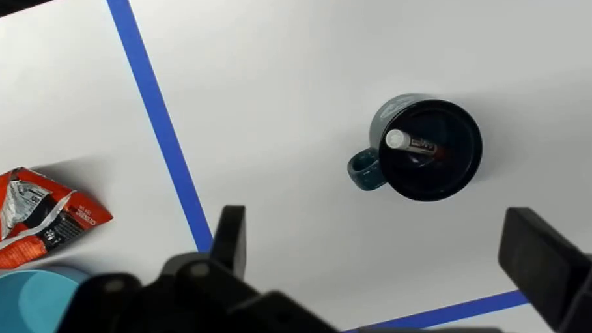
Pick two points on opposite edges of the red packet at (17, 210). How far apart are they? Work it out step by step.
True size ≈ 10.5 cm
Endpoints: (1, 175), (39, 258)
Size in the image = √((39 - 1)² + (258 - 175)²) = 91 px
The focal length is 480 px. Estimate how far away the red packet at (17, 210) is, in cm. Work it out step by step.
Depth = focal length × true size / size in the image = 480 × 10.5 / 91 = 55.4 cm
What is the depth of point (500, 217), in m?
0.591
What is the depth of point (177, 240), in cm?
61.1
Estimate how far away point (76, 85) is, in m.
0.556
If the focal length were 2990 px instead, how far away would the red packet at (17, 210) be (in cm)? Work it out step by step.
Depth = focal length × true size / size in the image = 2990 × 10.5 / 91 = 345.0 cm
